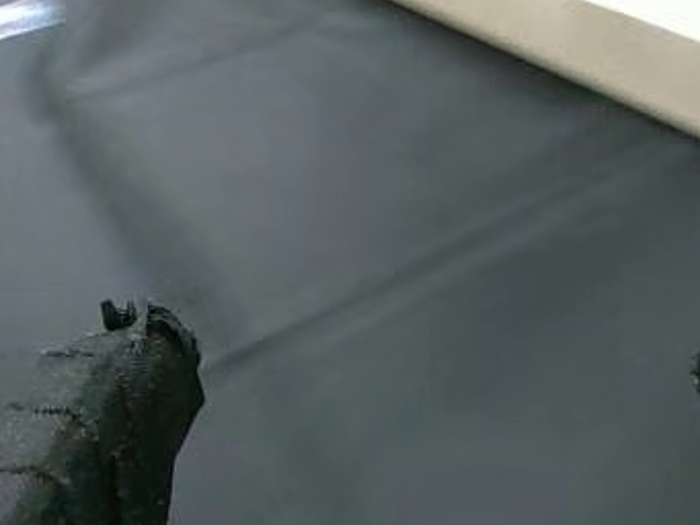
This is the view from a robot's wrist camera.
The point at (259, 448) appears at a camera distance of 195 millimetres.
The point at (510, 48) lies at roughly 339 millimetres from the camera.
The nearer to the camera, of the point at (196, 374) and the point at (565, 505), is the point at (196, 374).
